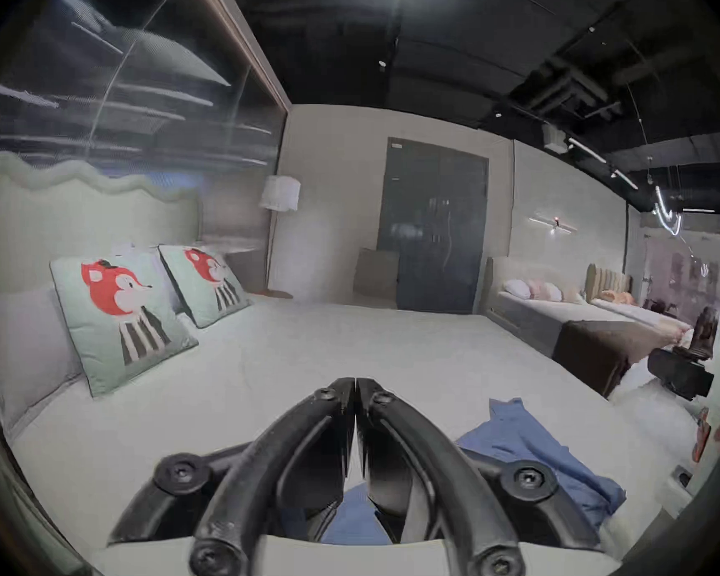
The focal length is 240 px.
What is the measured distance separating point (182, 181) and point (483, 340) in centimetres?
192.9

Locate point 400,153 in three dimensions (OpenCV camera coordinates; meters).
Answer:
(0.519, -1.722, 2.704)

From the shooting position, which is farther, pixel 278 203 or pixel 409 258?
pixel 409 258

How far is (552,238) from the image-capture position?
2868 mm

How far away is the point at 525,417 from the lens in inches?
17.90

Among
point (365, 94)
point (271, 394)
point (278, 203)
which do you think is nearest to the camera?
point (271, 394)

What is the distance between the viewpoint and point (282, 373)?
0.622 meters

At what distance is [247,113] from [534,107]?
3.971 metres

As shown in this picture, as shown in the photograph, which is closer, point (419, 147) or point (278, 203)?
point (278, 203)

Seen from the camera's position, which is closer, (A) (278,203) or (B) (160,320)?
(B) (160,320)

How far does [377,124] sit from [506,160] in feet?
6.310

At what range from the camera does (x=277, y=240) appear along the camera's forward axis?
283.2 centimetres

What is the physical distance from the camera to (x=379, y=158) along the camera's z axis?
271.5cm

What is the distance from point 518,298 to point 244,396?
2.867 meters

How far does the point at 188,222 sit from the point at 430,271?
269.2 centimetres

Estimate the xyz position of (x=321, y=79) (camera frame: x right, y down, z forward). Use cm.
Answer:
(-55.5, -297.5, 248.5)

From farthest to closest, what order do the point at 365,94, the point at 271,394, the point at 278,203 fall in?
the point at 365,94
the point at 278,203
the point at 271,394

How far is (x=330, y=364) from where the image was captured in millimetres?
711

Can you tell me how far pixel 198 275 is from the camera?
0.871m

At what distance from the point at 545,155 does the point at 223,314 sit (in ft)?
14.877

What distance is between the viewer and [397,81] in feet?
6.453

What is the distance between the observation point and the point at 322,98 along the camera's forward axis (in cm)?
254.6

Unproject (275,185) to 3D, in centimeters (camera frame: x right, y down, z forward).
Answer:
(-78.3, -94.3, 197.9)
